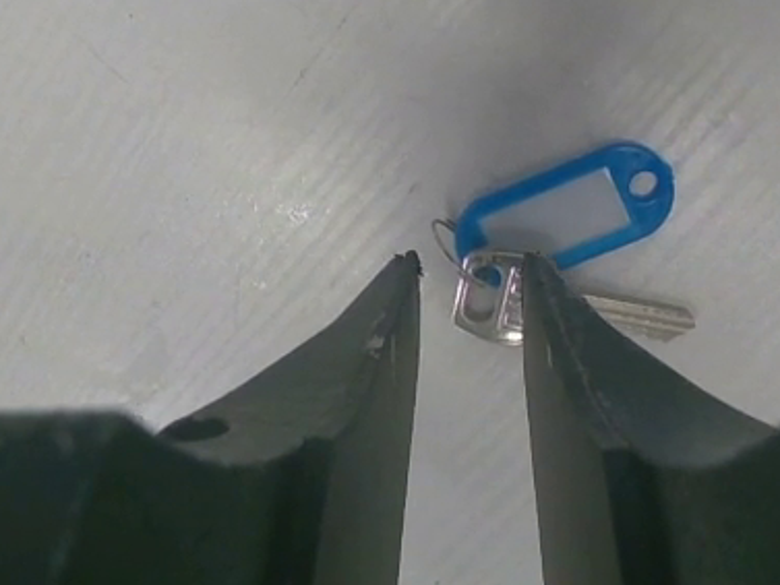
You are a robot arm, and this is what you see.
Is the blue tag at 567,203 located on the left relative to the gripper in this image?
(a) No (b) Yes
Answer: a
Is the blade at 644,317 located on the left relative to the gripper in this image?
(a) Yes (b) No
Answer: b
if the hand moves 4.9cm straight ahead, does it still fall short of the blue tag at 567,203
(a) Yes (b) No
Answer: b
